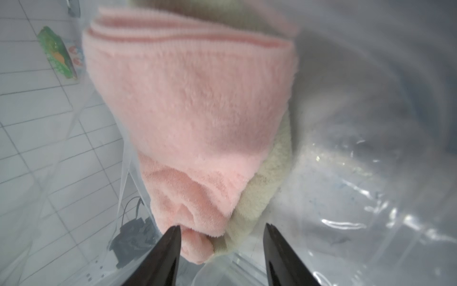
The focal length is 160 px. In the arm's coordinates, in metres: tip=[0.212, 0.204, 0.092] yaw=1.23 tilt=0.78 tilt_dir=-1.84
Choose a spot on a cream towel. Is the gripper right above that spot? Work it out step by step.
Cream towel: at (268, 183)
Going straight down, the gripper lands at: (270, 187)
Offset right in the image ≈ -0.002 m
Offset up in the image ≈ 0.002 m
Image right, in the arm's axes = (cos(yaw), sin(yaw)) = (cos(1.23), sin(1.23)) = (0.334, 0.942)
Image up, in the arm's axes = (-sin(yaw), cos(yaw)) = (-0.942, 0.334)
Move = offset right × image right + offset up × image up = -0.002 × (0.334, 0.942) + 0.002 × (-0.942, 0.334) = (-0.003, -0.001) m
New position = tip + move = (0.212, 0.204) + (-0.003, -0.001) = (0.209, 0.203) m
Length of the move = √((-0.003)² + (-0.001)²) = 0.003 m
Lined up (within 0.02 m)? 0.003 < 0.02, so yes
